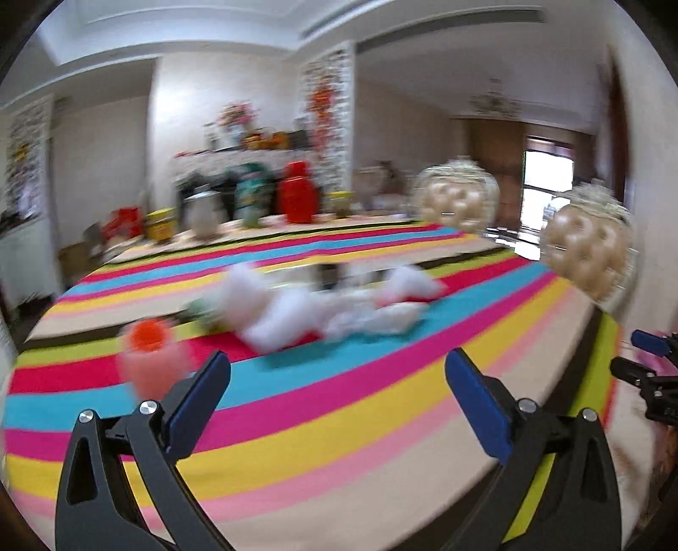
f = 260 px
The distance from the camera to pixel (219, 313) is 29.0 centimeters.
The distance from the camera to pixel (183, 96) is 190.2 centimeters.
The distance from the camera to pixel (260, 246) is 67.6 centimeters.
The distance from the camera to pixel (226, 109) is 217.0 centimeters.
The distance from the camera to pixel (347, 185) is 255.4 centimeters.
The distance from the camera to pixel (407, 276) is 39.1 centimeters.
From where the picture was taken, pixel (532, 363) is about 24.9 centimeters away.
